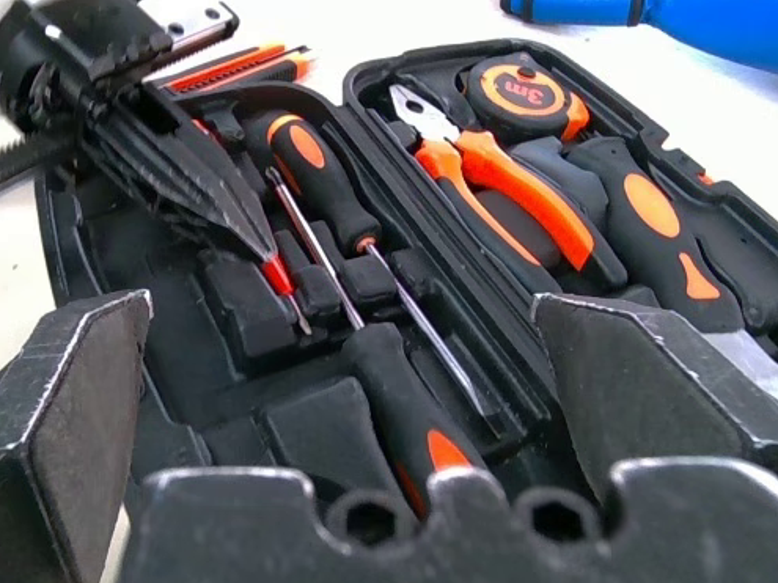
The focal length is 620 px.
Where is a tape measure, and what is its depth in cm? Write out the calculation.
Location: (514, 95)
Endpoints: (476, 65), (565, 141)
Span in pixels = sqrt((565 - 476)^2 + (141 - 65)^2) = 117 px
Physical span: about 4.9 cm
Distance from the camera = focal length * physical span / span in pixels = 620 * 4.9 / 117 = 26.0 cm
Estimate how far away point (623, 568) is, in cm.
4.5
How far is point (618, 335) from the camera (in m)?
0.076
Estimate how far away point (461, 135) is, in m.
0.230
